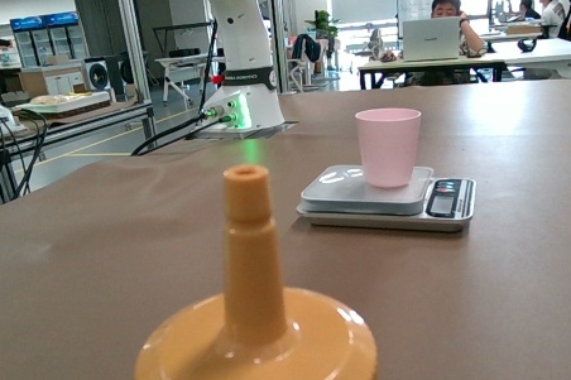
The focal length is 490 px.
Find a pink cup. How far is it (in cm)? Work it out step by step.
Location: (388, 130)
Edges: (360, 147), (417, 147)
Apparent size = 417 - 360 = 57 px
Real size ~ 6.6 cm
Distance = focal length * real size / apparent size = 490 * 6.6 / 57 = 56.7 cm
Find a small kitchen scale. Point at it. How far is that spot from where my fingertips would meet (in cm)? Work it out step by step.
Where the fingertips would meet: pixel (276, 373), depth ~ 16.4 cm
Small kitchen scale: pixel (340, 200), depth ~ 56.0 cm
Forward = object depth - fingertip depth = 56.0 - 16.4 = 39.6 cm
Right of the fingertips ~ 4.7 cm
Down from the fingertips ~ -5.5 cm
Distance = sqrt(forward**2 + right**2 + down**2) = sqrt(39.6**2 + 4.7**2 + (-5.5)**2) = 40.3 cm
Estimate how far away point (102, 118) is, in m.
1.816
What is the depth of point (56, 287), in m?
0.489
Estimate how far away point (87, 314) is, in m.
0.432
